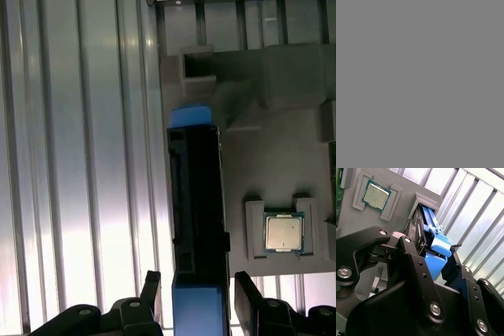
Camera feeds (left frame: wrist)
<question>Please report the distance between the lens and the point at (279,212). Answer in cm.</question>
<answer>roughly 25.0 cm</answer>
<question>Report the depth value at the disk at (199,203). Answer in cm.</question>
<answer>roughly 11.7 cm</answer>
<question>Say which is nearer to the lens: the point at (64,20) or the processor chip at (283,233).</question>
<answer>the processor chip at (283,233)</answer>
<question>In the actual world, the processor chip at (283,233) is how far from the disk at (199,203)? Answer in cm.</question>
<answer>roughly 16.4 cm</answer>
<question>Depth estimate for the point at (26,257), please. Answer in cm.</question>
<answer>roughly 28.8 cm</answer>
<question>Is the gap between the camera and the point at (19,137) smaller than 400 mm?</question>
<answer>yes</answer>
